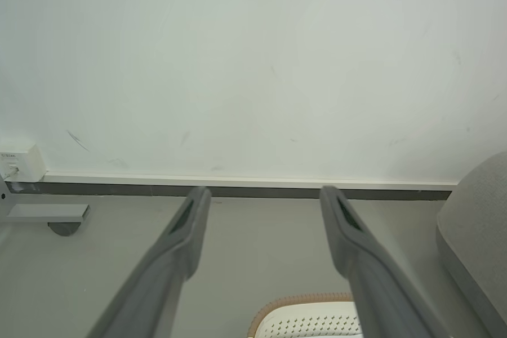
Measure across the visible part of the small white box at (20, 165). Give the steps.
Actual size ≈ 10.8 cm
Edges: (9, 140), (27, 181)
Apparent size = √((27 - 9)² + (181 - 140)²) = 45 px
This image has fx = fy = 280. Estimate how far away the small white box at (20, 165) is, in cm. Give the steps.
Distance = focal length · actual size / apparent size = 280 · 10.8 / 45 = 67.2 cm
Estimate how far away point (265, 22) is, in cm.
56.3
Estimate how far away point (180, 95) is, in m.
0.640
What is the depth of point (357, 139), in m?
0.746
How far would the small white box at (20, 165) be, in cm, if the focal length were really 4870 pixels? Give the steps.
Distance = focal length · actual size / apparent size = 4870 · 10.8 / 45 = 1168.8 cm
